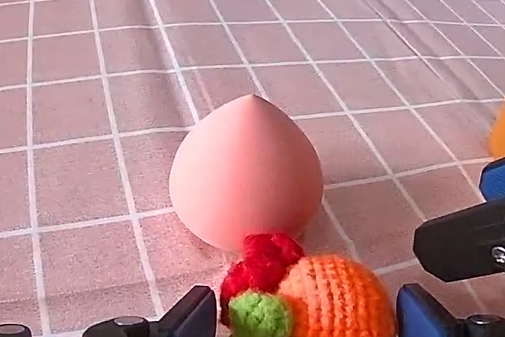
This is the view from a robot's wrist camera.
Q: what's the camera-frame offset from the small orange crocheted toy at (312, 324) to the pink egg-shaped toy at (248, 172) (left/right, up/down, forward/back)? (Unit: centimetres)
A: 2.0 centimetres left; 4.0 centimetres up; 3.2 centimetres forward.
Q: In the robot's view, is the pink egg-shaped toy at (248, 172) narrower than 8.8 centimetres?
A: Yes.
